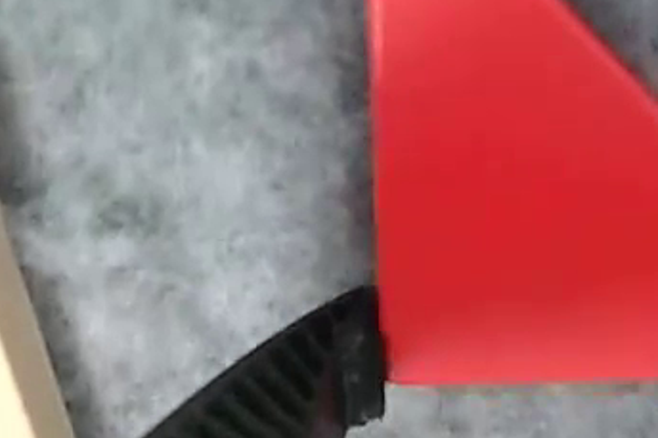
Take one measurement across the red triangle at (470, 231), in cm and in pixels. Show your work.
Actual size ≈ 4.3 cm
Opposite edges: (381, 316), (632, 79)
Apparent size = √((632 - 381)² + (316 - 79)²) = 345 px
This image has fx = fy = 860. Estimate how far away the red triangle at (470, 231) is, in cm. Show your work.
Distance from the camera = focal length · actual size / apparent size = 860 · 4.3 / 345 = 10.7 cm
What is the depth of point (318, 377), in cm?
10.1
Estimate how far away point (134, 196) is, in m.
0.114
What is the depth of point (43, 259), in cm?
11.9
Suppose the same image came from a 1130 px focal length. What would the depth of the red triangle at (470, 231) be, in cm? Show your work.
Distance from the camera = focal length · actual size / apparent size = 1130 · 4.3 / 345 = 14.1 cm
